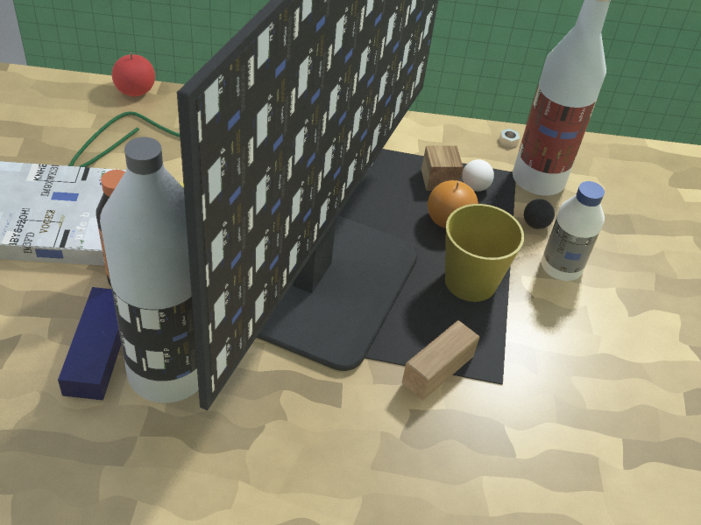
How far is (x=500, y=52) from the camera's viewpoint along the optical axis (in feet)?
5.097

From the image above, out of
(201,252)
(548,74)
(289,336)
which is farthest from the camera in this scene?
(548,74)

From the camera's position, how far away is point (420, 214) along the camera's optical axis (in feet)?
3.749

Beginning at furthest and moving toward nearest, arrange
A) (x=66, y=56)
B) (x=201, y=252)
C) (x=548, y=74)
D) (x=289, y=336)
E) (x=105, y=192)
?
1. (x=66, y=56)
2. (x=548, y=74)
3. (x=289, y=336)
4. (x=105, y=192)
5. (x=201, y=252)

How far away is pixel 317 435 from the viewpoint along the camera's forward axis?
904mm

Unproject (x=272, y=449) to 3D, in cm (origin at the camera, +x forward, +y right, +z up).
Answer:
(88.8, -8.0, -19.2)

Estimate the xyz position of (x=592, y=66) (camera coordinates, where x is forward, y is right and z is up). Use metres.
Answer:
(1.048, 0.293, 0.238)

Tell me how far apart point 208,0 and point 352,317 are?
0.782 meters

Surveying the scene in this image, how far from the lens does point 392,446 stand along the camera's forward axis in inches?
35.54

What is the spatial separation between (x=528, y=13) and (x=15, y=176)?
89.3 centimetres

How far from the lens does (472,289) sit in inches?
40.34

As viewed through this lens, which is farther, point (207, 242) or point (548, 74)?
point (548, 74)

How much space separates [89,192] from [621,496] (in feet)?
2.341

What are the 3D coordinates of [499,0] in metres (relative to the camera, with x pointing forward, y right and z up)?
(1.480, 0.255, 0.448)

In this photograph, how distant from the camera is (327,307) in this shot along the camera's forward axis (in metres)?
1.008

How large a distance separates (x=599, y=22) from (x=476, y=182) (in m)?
0.256

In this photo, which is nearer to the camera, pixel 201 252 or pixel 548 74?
pixel 201 252

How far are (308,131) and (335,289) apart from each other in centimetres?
30.5

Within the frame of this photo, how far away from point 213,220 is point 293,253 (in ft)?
0.749

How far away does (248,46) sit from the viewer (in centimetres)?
58.1

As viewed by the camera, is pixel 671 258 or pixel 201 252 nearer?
pixel 201 252

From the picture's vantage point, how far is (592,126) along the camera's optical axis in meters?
1.656

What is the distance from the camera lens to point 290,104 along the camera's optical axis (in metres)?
0.696
